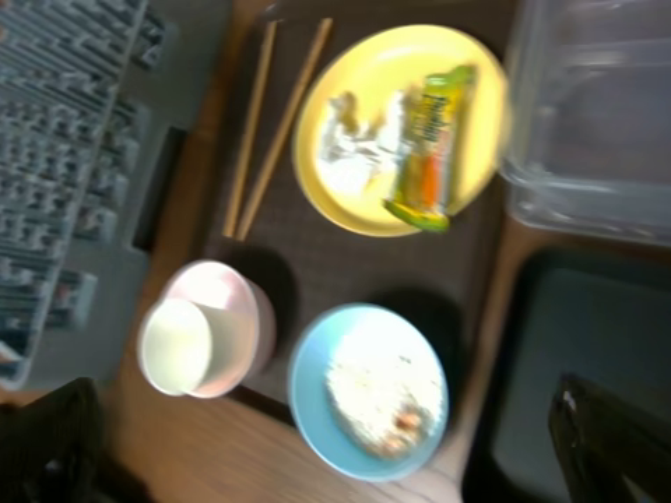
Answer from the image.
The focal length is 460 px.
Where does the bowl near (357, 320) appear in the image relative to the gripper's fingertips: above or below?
The bowl near (357, 320) appears above the gripper's fingertips in the image.
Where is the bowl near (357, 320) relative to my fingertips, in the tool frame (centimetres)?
In the gripper's frame, the offset from the fingertips to the bowl near (357, 320) is 3.0 cm to the right, 13.0 cm down and 23.3 cm forward.
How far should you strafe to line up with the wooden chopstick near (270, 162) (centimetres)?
The left-right offset of the wooden chopstick near (270, 162) with respect to the end effector is 5.0 cm to the left.
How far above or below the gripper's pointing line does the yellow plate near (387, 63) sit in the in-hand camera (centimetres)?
In the tool frame, the up-or-down offset from the tool line to the yellow plate is 5.4 cm up.
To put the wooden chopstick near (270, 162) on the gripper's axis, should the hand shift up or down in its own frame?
For pointing at the wooden chopstick near (270, 162), the required vertical shift in the gripper's frame is down.
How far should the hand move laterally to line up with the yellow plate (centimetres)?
The lateral move that lines the hand up with the yellow plate is 6.1 cm to the right.
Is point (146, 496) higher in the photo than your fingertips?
No.
